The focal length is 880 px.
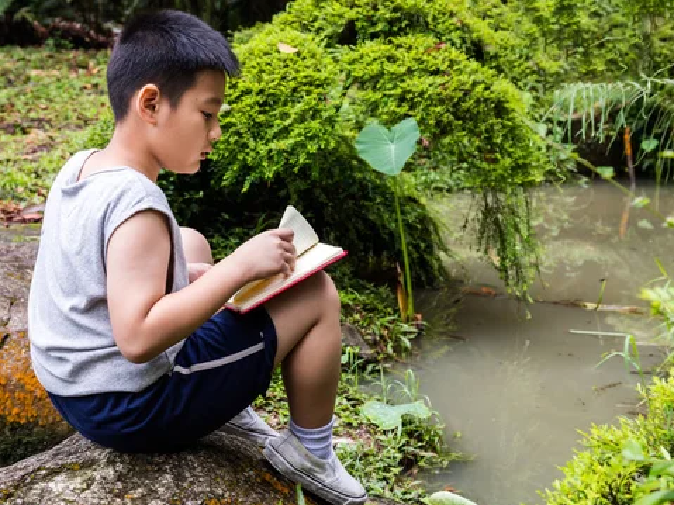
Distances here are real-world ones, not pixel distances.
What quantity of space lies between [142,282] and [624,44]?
4.83 meters

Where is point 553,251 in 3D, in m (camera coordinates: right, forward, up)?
(1.29, 5.27, 0.01)

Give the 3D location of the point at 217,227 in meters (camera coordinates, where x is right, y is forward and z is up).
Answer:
(-0.60, 4.42, 0.13)

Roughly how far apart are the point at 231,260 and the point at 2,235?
274cm

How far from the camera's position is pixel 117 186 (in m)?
1.82

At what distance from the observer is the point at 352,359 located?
11.7 ft

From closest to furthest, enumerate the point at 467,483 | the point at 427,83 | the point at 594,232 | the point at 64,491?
the point at 64,491, the point at 467,483, the point at 427,83, the point at 594,232

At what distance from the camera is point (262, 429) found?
7.53 ft

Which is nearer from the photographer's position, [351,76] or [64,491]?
[64,491]

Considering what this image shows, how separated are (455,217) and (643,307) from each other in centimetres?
180

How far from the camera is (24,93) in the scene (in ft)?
25.7

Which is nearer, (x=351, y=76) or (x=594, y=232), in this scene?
(x=351, y=76)

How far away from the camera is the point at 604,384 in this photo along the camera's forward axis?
3.54 meters

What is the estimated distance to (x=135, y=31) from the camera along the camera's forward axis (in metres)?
2.07

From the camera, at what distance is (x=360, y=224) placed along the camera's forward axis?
4414mm

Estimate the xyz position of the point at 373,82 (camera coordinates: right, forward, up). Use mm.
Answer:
(168, 4058, 781)

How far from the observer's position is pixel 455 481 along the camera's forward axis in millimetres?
2921

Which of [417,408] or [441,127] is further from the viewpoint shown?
[441,127]

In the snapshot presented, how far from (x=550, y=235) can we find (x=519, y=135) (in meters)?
1.75

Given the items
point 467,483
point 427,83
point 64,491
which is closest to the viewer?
point 64,491

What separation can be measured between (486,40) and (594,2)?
163 cm

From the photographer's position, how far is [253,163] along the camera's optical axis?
3.89 m

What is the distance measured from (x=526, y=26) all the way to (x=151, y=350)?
350 cm
